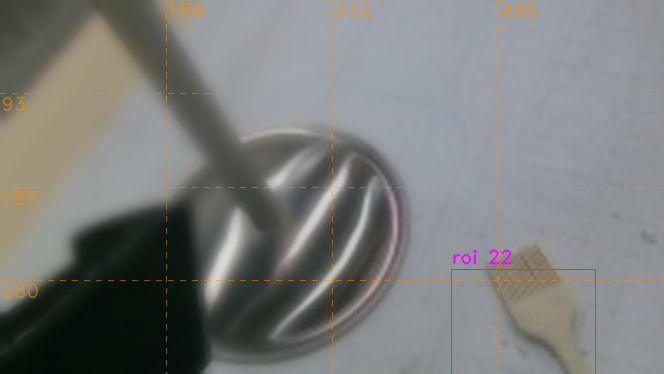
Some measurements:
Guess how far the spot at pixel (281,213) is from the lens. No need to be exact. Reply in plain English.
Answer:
Depth: 39 centimetres.
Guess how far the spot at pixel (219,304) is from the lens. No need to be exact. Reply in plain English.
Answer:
Approximately 38 centimetres.
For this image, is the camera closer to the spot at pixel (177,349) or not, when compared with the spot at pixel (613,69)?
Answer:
yep
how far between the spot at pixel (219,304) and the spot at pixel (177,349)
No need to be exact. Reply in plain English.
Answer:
roughly 29 centimetres
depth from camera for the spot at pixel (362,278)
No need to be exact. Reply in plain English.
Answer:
Around 37 centimetres.
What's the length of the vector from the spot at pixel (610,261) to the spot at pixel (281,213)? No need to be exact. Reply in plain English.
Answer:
About 18 centimetres.
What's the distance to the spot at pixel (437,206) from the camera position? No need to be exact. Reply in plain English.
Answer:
39 centimetres or so.
